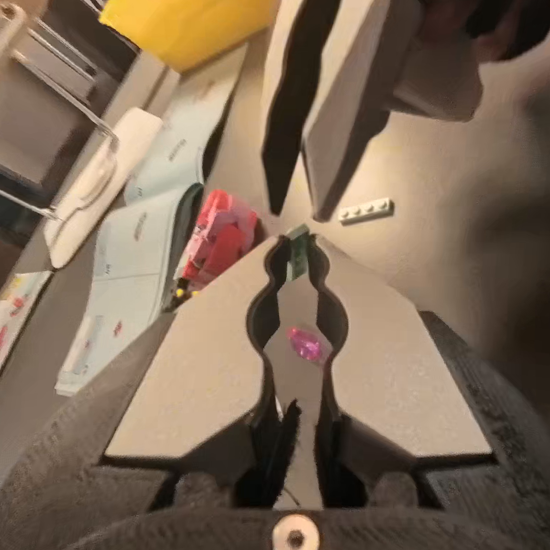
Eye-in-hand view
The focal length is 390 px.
<question>nearer the camera? the spot at (214,48) or the spot at (247,375)</question>
<answer>spot at (247,375)</answer>
<question>Kindly provide the distance between the spot at (214,48) and the spot at (12,123). Measure in m. Just the number.</question>
<answer>3.976</answer>
<question>In this image, is the spot at (367,282) over 0.042 m away from the camera? Reply YES or NO.</question>
<answer>YES.</answer>
<question>The spot at (255,64) and the spot at (12,123): which one is nearer to the camera?</question>
<answer>spot at (255,64)</answer>
<question>What's the distance to the spot at (459,216) from the camera position, in m? Just the number.</question>
<answer>0.184</answer>
<question>Say the depth of the spot at (250,135). Measure in m. Just the number.</question>
<answer>0.344</answer>
<question>Q: distance between the spot at (255,64) and the spot at (247,375), in m? Just the number.</question>
<answer>0.396</answer>
